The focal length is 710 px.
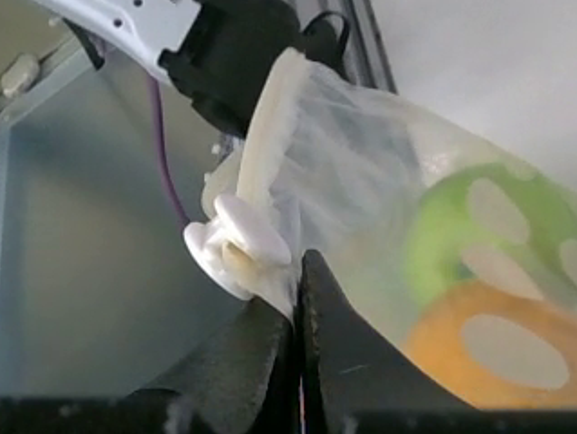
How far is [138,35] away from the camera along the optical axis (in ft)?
1.483

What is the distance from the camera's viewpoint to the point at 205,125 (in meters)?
0.662

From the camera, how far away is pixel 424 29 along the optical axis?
0.542 meters

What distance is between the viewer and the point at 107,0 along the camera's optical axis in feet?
1.476

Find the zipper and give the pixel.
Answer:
(270,140)

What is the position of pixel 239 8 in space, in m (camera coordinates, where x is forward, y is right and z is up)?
(0.458, -0.032, 0.141)

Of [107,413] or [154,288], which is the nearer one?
[107,413]

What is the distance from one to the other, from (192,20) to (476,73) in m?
0.203

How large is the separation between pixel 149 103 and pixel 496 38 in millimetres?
374

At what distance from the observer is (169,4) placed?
455 mm

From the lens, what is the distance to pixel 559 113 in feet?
1.475

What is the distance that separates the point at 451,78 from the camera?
51.1cm

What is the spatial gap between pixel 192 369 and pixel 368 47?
506 mm

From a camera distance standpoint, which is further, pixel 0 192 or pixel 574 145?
pixel 0 192

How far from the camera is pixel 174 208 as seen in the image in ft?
2.124

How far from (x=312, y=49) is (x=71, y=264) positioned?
0.338m

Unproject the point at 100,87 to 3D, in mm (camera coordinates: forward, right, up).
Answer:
(800, -215, 154)

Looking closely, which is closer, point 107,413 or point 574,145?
point 107,413
